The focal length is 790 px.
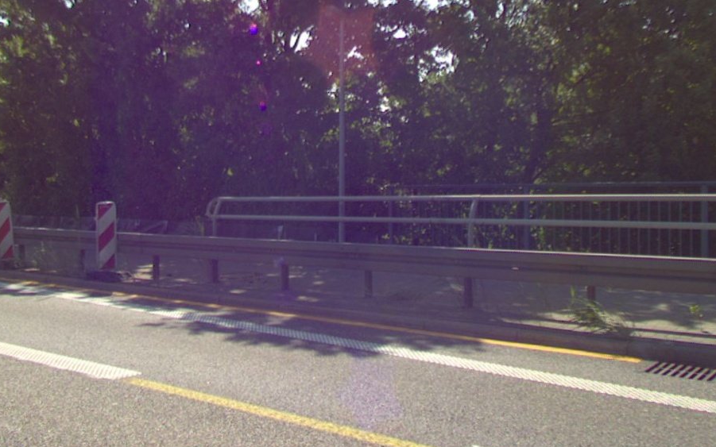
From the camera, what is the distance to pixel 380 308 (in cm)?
932

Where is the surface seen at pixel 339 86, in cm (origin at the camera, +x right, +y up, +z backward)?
(-42, 285, -1689)

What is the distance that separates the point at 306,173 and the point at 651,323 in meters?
9.30

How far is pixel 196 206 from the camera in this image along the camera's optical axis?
1896 cm

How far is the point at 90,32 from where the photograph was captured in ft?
65.7

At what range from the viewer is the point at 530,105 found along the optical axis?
15.2 meters

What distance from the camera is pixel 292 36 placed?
15.9 m

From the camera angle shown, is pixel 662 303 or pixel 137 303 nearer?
pixel 662 303

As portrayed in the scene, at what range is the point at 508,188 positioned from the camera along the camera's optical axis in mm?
14396

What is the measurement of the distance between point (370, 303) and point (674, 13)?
24.2 ft

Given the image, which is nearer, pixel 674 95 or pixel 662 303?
pixel 662 303

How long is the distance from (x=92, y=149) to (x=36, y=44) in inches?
139

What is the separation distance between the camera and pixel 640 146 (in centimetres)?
1264

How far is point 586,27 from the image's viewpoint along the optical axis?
43.0 ft

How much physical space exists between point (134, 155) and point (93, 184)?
233 cm

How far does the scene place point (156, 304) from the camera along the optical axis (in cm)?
1047

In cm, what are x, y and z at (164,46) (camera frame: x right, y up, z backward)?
(-479, 426, -1902)

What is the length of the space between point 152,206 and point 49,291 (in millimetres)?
7773

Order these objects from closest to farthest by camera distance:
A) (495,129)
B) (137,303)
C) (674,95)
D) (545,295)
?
(545,295)
(137,303)
(674,95)
(495,129)

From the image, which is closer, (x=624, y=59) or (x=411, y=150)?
(x=624, y=59)

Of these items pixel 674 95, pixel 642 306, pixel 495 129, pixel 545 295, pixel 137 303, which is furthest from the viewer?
pixel 495 129

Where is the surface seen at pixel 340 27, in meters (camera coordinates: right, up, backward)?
(-0.35, 3.60, -14.87)

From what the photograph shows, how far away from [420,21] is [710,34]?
4408mm
